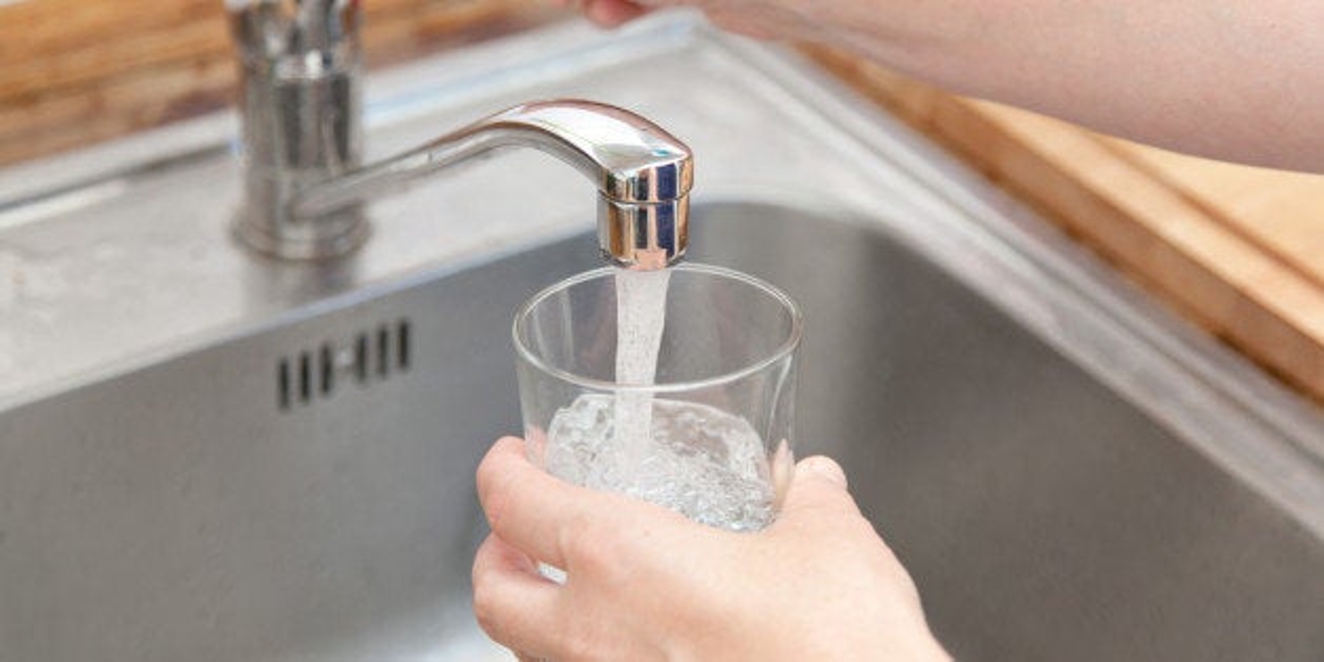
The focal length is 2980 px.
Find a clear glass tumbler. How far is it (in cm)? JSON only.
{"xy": [673, 405], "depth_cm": 83.8}
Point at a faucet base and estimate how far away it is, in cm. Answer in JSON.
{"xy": [304, 235], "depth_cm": 109.7}
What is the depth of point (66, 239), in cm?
110.7
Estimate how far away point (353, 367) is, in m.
1.097
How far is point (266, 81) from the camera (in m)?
1.051
